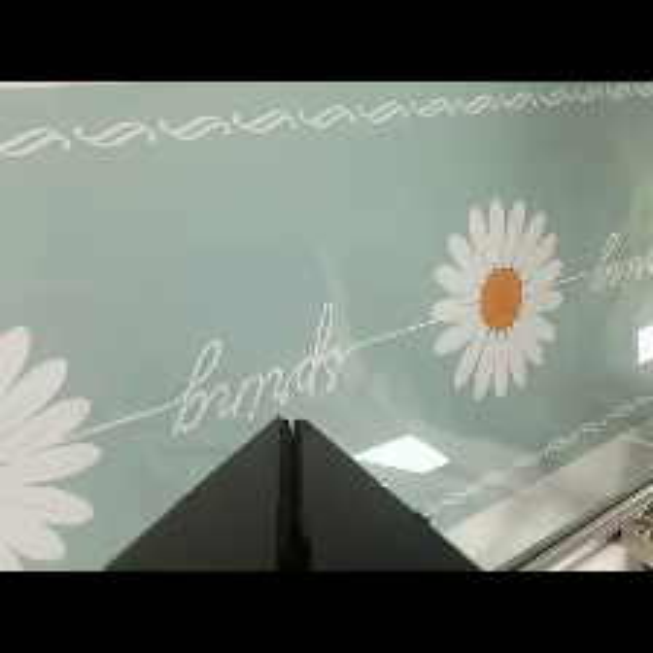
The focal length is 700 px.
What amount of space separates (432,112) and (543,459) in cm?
24.4

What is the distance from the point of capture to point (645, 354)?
52.5 cm

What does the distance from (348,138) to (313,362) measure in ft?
0.361

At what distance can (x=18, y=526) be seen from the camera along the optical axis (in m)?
0.272

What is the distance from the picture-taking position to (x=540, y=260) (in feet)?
1.430

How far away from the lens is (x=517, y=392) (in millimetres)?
443

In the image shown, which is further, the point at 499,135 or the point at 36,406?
the point at 499,135

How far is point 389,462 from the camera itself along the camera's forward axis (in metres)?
0.385

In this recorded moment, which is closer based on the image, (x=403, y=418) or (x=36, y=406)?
(x=36, y=406)

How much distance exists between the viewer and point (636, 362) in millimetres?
520

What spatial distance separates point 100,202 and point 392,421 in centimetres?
19.4

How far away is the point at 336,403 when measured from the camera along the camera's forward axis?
35.7 centimetres

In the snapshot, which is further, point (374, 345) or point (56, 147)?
point (374, 345)

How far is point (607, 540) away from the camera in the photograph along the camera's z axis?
547 mm

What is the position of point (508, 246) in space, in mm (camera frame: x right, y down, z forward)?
(122, -55, 416)

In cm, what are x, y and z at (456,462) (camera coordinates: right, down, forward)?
(9.1, 7.4, 41.8)

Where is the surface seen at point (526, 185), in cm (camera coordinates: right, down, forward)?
(13.3, -9.1, 41.8)

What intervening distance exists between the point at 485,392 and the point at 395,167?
151 millimetres

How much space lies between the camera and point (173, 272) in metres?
0.294

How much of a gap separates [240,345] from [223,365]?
0.041ft

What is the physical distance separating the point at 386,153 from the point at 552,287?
16.3 cm
